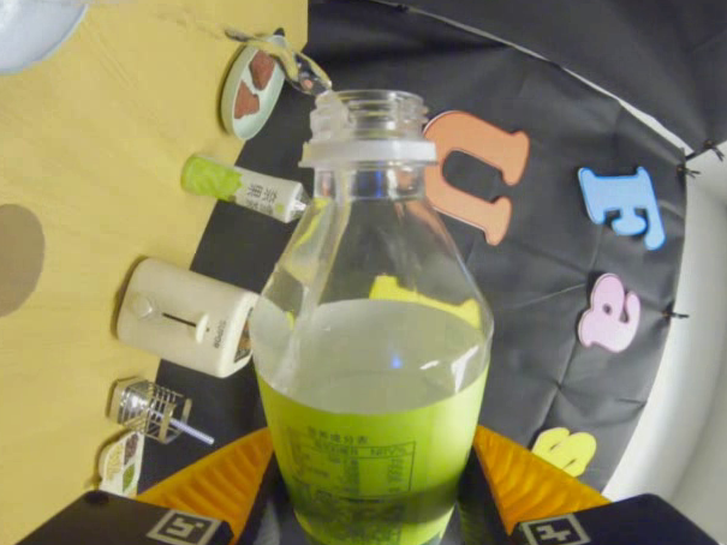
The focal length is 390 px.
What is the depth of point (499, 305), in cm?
86.9
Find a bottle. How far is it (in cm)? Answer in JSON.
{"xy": [371, 318], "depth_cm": 8.5}
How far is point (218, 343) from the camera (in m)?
0.485
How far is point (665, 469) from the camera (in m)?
1.113
